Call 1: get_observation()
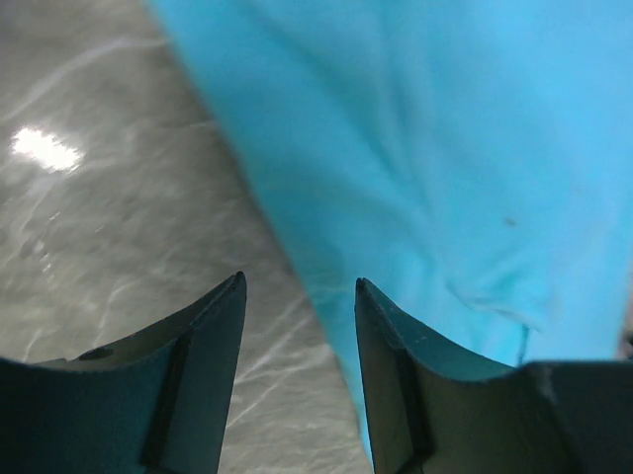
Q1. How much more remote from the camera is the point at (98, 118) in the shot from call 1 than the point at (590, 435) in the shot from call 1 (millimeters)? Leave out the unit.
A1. 97

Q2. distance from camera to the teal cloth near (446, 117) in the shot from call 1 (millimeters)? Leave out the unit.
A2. 168

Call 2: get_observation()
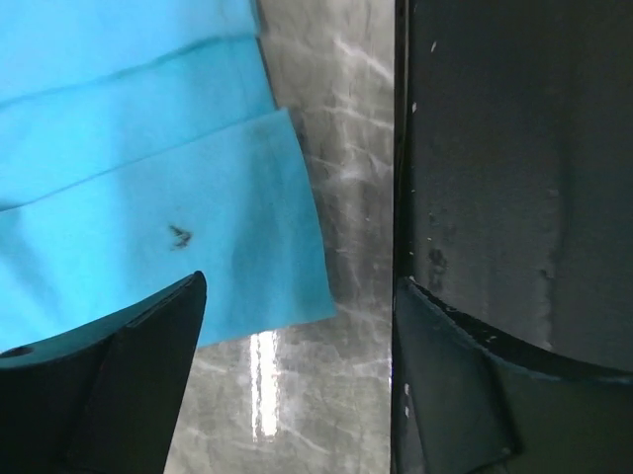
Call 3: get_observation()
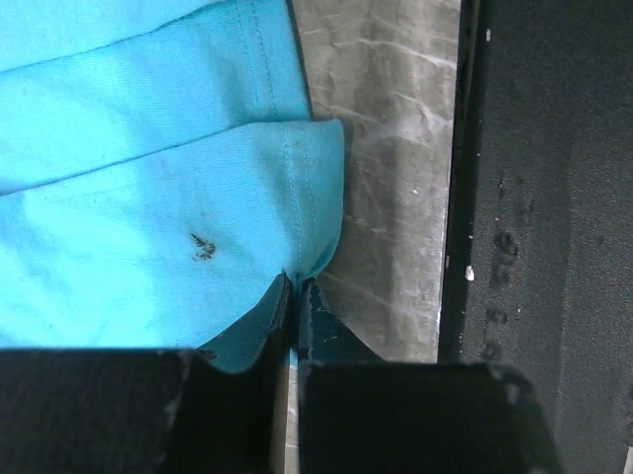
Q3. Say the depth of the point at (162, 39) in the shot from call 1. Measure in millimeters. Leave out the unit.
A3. 123

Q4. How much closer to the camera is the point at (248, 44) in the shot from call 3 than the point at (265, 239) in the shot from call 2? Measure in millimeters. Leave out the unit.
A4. 45

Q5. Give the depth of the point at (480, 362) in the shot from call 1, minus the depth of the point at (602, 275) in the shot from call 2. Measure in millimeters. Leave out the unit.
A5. -99

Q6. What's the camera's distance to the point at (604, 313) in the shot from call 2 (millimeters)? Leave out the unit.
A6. 172

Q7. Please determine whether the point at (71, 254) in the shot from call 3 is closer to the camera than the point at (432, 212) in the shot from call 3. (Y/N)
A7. N

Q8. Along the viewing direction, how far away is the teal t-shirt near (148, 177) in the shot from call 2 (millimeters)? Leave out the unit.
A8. 185

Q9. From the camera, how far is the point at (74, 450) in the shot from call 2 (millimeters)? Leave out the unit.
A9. 72

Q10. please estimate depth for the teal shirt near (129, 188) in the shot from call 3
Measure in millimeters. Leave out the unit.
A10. 156

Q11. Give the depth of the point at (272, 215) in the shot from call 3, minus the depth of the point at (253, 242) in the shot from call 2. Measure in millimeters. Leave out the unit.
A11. -38

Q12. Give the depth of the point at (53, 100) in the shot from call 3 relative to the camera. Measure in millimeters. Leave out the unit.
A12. 155

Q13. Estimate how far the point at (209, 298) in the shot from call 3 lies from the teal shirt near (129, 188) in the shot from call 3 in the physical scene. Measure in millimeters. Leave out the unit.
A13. 56

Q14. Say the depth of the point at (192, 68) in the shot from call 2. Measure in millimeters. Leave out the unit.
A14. 178

